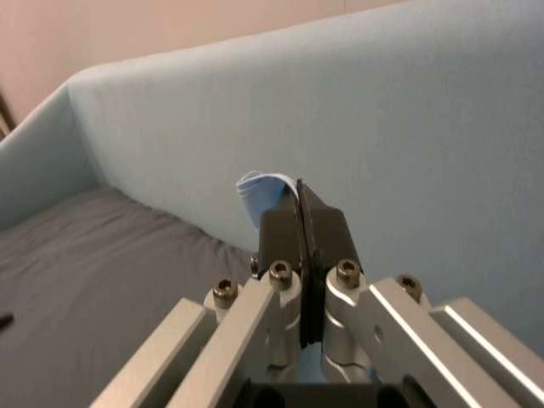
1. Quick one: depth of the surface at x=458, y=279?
It's 0.420 metres away.
